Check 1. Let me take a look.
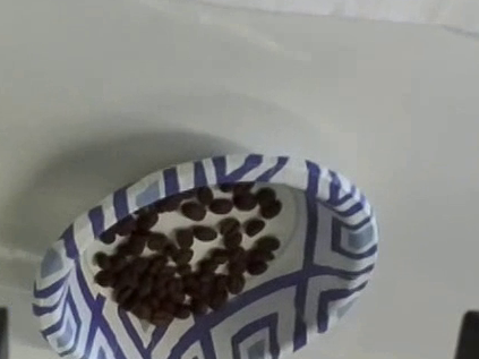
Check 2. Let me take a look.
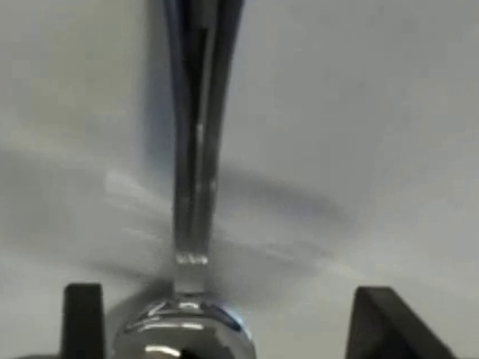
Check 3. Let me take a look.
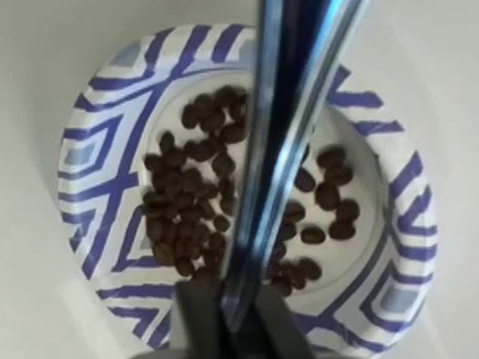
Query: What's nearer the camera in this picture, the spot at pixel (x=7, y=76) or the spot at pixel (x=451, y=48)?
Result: spot at pixel (x=451, y=48)
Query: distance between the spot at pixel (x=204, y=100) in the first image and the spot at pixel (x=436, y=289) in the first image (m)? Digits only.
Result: 0.200
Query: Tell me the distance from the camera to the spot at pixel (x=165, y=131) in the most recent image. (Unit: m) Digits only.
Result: 0.345
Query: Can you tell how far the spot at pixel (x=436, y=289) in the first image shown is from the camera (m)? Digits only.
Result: 0.468
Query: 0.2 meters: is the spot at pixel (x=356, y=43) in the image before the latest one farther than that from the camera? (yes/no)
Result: No
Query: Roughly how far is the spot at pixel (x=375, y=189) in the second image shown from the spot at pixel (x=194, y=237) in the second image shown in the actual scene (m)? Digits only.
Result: 0.036
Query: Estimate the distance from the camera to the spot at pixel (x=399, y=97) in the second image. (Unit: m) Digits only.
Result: 0.151
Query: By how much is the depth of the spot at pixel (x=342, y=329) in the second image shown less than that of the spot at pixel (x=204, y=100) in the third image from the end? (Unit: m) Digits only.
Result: 0.126
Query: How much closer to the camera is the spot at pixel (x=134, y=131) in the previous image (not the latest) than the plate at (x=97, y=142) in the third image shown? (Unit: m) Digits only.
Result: 0.178
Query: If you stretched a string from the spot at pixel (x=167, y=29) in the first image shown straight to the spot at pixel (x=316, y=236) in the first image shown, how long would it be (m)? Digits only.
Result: 0.125
